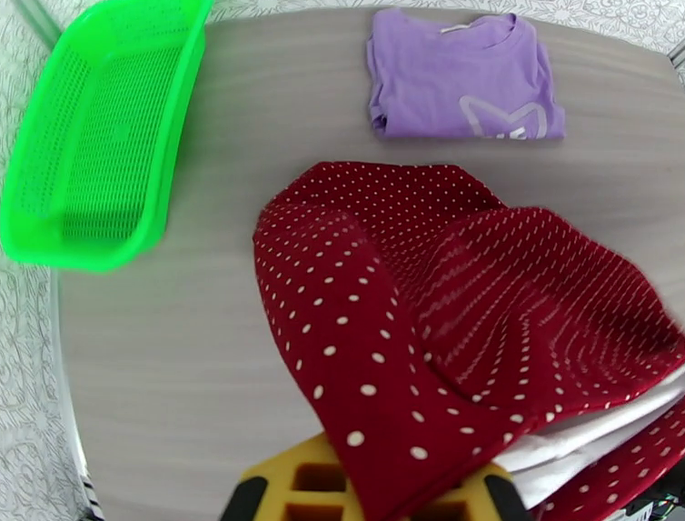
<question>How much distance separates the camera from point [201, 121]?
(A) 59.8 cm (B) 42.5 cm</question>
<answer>B</answer>
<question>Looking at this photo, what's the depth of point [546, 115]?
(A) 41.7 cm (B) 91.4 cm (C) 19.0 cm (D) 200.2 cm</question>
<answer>A</answer>
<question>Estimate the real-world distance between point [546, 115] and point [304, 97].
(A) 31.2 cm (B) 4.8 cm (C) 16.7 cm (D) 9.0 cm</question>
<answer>A</answer>
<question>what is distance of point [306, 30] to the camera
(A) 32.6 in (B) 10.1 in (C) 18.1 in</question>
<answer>C</answer>
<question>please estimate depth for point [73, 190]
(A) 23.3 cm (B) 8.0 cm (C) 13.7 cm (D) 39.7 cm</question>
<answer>D</answer>
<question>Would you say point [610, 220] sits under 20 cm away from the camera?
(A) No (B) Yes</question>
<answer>A</answer>
